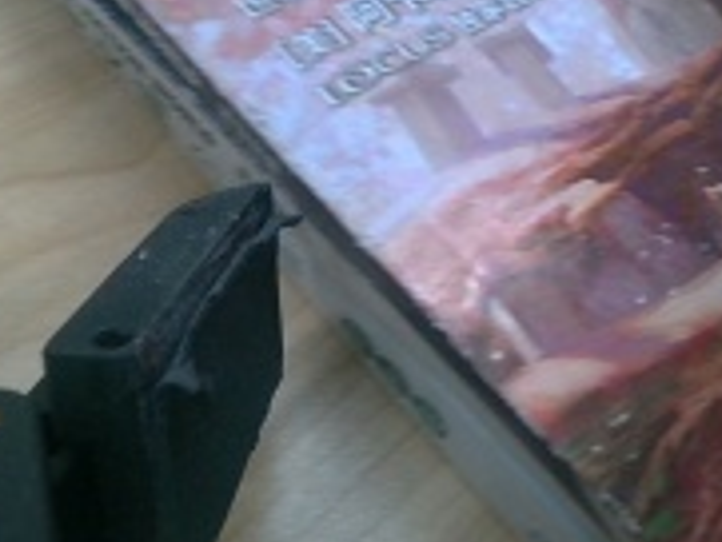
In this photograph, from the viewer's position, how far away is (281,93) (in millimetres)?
107

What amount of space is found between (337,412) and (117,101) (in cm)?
6.3

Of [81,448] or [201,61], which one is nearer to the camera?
[81,448]

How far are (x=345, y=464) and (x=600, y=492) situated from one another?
0.041 metres

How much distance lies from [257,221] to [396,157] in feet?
0.060

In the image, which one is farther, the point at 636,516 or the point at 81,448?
the point at 636,516

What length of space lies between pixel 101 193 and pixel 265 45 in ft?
0.133

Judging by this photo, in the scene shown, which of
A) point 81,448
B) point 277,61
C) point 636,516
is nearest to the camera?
point 81,448

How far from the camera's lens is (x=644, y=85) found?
115 mm

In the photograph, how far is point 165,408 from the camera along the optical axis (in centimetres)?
6.9

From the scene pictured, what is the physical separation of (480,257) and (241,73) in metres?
0.037

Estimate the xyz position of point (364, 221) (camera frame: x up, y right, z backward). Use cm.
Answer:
(0.6, 0.1, -10.0)

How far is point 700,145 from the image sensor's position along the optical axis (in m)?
0.111

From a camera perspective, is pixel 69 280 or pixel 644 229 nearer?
pixel 644 229

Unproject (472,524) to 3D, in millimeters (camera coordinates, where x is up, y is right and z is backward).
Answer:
(-33, 15, -117)

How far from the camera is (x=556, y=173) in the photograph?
0.106 m

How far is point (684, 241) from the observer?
0.341 feet

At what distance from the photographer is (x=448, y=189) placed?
10.3 cm

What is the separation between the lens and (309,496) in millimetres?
117

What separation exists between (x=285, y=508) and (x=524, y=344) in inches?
1.62

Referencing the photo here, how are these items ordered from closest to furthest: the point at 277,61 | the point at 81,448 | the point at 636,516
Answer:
1. the point at 81,448
2. the point at 636,516
3. the point at 277,61

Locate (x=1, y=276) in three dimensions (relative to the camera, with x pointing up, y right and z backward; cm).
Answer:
(0.0, -4.9, -12.8)

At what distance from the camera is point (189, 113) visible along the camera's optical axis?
11.9 centimetres
